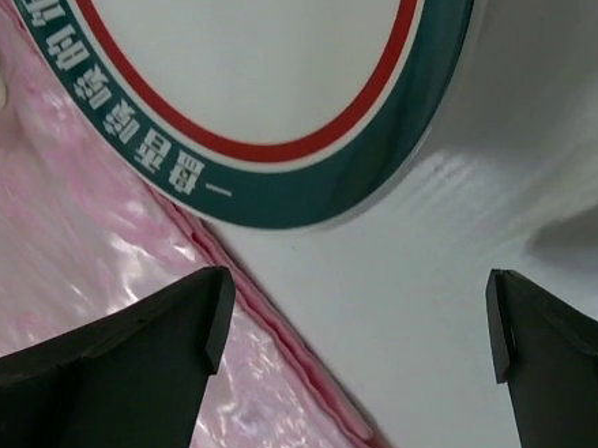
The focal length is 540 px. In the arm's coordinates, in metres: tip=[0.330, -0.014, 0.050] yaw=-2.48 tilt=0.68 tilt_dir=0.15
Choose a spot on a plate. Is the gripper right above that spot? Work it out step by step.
Plate: at (259, 45)
Where the gripper would land: (421, 227)
Error right in the image ~ -0.061 m
Error up in the image ~ 0.050 m
Image right, in the arm's axes = (cos(yaw), sin(yaw)) = (cos(-2.48), sin(-2.48)) = (-0.789, -0.614)
Image up, in the arm's axes = (-sin(yaw), cos(yaw)) = (0.614, -0.789)
Move = error right * image right + error up * image up = -0.061 * (-0.789, -0.614) + 0.050 * (0.614, -0.789) = (0.079, -0.002) m
Target = tip + move = (0.330, -0.014) + (0.079, -0.002) = (0.409, -0.016) m
Length of the move = sqrt(0.079**2 + (-0.002)**2) = 0.079 m
Lined up (within 0.02 m)? 0.079 >= 0.02, so no
